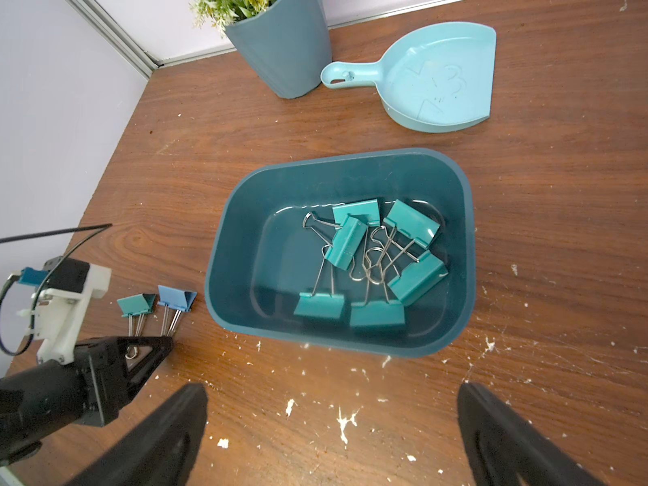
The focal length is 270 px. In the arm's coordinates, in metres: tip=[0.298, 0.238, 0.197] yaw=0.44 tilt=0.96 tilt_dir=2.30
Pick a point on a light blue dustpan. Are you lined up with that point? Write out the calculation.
Light blue dustpan: at (430, 76)
Spot straight below the gripper: (391, 389)
Offset right in the picture ≈ 0.084 m
Offset up in the picture ≈ 0.329 m
Picture right, in the arm's axes = (cos(yaw), sin(yaw)) = (cos(0.44), sin(0.44)) = (0.905, 0.426)
Picture up, in the arm's axes = (-sin(yaw), cos(yaw)) = (-0.426, 0.905)
Move = offset right * picture right + offset up * picture up = 0.084 * (0.905, 0.426) + 0.329 * (-0.426, 0.905) = (-0.064, 0.334) m
Goal = tip + move = (0.298, 0.238) + (-0.064, 0.334) = (0.234, 0.572) m
Length of the move = sqrt((-0.064)^2 + 0.334^2) = 0.340 m
Lined up (within 0.02 m)? 0.340 >= 0.02, so no
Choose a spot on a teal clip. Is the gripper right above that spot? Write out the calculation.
Teal clip: at (422, 274)
Spot straight below the gripper: (391, 389)
Offset right in the picture ≈ 0.040 m
Offset up in the picture ≈ 0.093 m
Picture right, in the arm's axes = (cos(yaw), sin(yaw)) = (cos(0.44), sin(0.44)) = (0.905, 0.426)
Picture up, in the arm's axes = (-sin(yaw), cos(yaw)) = (-0.426, 0.905)
Move = offset right * picture right + offset up * picture up = 0.040 * (0.905, 0.426) + 0.093 * (-0.426, 0.905) = (-0.003, 0.101) m
Goal = tip + move = (0.298, 0.238) + (-0.003, 0.101) = (0.295, 0.339) m
Length of the move = sqrt((-0.003)^2 + 0.101^2) = 0.101 m
Lined up (within 0.02 m)? 0.101 >= 0.02, so no
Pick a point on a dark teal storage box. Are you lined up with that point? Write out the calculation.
Dark teal storage box: at (265, 255)
Spot straight below the gripper: (391, 389)
Offset right in the picture ≈ -0.139 m
Offset up in the picture ≈ 0.139 m
Picture right, in the arm's axes = (cos(yaw), sin(yaw)) = (cos(0.44), sin(0.44)) = (0.905, 0.426)
Picture up, in the arm's axes = (-sin(yaw), cos(yaw)) = (-0.426, 0.905)
Move = offset right * picture right + offset up * picture up = -0.139 * (0.905, 0.426) + 0.139 * (-0.426, 0.905) = (-0.185, 0.067) m
Goal = tip + move = (0.298, 0.238) + (-0.185, 0.067) = (0.113, 0.305) m
Length of the move = sqrt((-0.185)^2 + 0.067^2) = 0.197 m
Lined up (within 0.02 m)? 0.197 >= 0.02, so no
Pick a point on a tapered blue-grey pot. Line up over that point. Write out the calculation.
Tapered blue-grey pot: at (282, 39)
Spot straight below the gripper: (391, 389)
Offset right in the picture ≈ -0.079 m
Offset up in the picture ≈ 0.356 m
Picture right, in the arm's axes = (cos(yaw), sin(yaw)) = (cos(0.44), sin(0.44)) = (0.905, 0.426)
Picture up, in the arm's axes = (-sin(yaw), cos(yaw)) = (-0.426, 0.905)
Move = offset right * picture right + offset up * picture up = -0.079 * (0.905, 0.426) + 0.356 * (-0.426, 0.905) = (-0.223, 0.289) m
Goal = tip + move = (0.298, 0.238) + (-0.223, 0.289) = (0.075, 0.527) m
Length of the move = sqrt((-0.223)^2 + 0.289^2) = 0.365 m
Lined up to begin with (within 0.02 m)? 0.365 >= 0.02, so no
